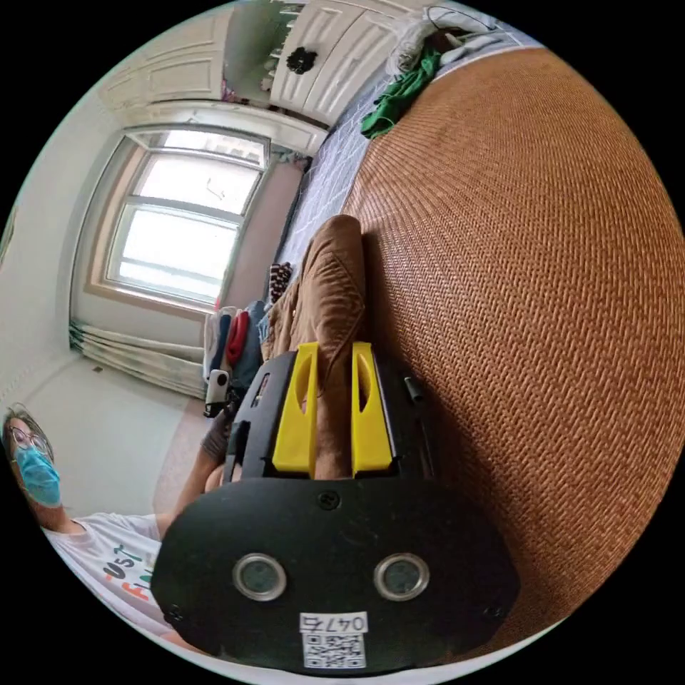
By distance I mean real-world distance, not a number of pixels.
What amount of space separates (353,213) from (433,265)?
0.963 feet

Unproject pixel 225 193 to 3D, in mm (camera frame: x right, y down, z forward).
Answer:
(-1305, -1685, 1573)

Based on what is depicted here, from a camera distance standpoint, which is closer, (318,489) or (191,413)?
(318,489)

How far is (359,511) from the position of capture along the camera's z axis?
0.042m

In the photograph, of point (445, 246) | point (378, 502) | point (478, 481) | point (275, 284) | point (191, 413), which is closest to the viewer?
point (378, 502)

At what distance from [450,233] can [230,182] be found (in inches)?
102.93

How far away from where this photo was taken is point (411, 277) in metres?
0.149

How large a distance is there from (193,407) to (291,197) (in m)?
2.273

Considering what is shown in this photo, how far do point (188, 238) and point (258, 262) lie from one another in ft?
3.203

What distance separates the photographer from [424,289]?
5.25 inches

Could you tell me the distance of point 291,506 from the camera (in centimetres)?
4.3

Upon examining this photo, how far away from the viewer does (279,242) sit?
1743mm

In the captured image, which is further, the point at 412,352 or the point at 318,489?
the point at 412,352

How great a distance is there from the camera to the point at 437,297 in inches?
4.83

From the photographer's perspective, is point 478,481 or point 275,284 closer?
point 478,481

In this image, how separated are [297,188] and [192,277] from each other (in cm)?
148.9

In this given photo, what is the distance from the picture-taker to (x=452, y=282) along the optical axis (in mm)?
113

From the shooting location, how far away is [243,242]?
1615mm

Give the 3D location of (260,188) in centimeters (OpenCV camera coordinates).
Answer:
(-81.7, -154.6, 149.8)

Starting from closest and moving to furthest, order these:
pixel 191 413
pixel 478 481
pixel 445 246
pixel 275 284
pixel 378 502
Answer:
pixel 378 502, pixel 478 481, pixel 445 246, pixel 275 284, pixel 191 413

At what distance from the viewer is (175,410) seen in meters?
1.413

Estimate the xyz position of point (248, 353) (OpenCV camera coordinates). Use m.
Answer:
(-0.332, 0.020, 0.650)

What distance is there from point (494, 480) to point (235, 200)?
8.618ft
